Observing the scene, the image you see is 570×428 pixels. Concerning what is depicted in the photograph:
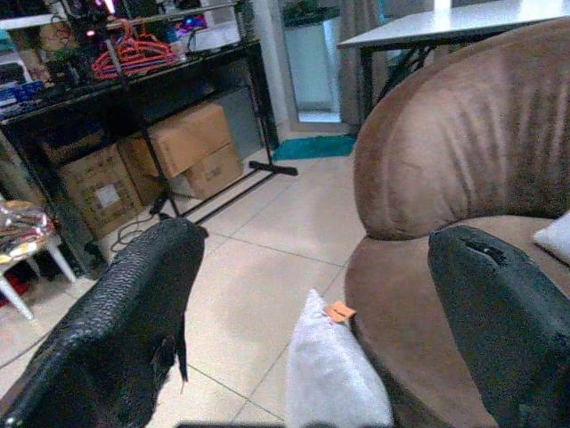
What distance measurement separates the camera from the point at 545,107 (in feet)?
2.27

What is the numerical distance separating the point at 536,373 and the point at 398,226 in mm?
704

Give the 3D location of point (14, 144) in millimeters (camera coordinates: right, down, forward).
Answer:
(-933, -231, 1212)

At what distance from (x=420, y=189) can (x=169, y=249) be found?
70.9 cm

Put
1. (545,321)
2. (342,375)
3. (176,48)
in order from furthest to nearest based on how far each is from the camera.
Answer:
1. (176,48)
2. (342,375)
3. (545,321)

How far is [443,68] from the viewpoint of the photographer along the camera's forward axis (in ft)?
2.46

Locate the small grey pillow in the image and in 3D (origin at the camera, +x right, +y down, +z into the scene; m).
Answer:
(334, 375), at (0.066, 0.241, 0.535)

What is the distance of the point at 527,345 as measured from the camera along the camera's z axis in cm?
6.5

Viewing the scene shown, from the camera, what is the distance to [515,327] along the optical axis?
0.07 meters

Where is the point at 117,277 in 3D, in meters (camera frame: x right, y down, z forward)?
(-0.032, 0.012, 0.067)

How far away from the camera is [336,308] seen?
65.2 centimetres

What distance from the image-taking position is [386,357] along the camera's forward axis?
0.56 m

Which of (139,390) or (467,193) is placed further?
(467,193)

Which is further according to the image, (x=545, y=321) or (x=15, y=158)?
(x=15, y=158)

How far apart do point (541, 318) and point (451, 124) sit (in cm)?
74.2

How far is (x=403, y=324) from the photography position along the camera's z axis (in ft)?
1.88

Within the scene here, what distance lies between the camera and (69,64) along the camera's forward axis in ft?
4.97

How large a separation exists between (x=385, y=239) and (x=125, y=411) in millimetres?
750
